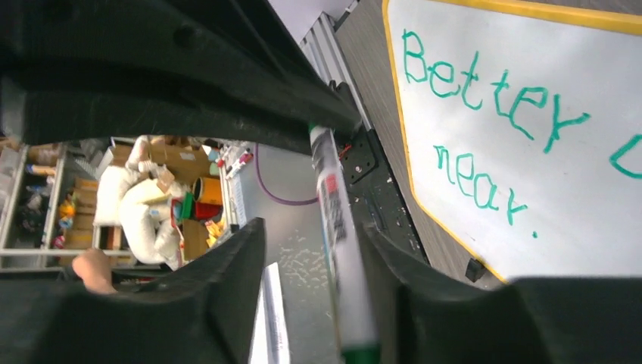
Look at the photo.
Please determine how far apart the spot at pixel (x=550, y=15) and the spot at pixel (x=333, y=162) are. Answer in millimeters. 141 millimeters
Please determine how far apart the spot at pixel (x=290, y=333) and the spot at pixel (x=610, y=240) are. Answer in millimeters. 586 millimeters
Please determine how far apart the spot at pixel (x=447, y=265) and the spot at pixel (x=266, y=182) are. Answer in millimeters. 516 millimeters
